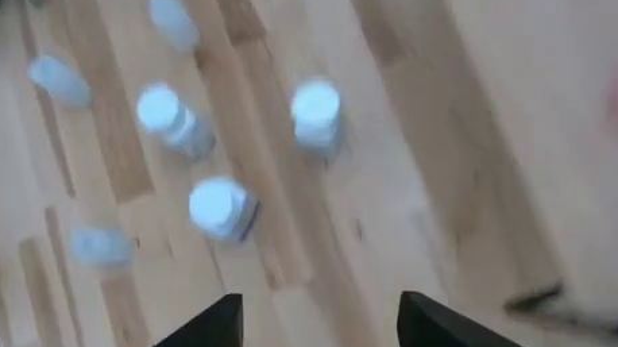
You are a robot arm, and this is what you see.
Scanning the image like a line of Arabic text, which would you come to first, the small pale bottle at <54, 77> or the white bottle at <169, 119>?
the white bottle
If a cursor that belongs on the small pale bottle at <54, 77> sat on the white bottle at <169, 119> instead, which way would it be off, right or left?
right
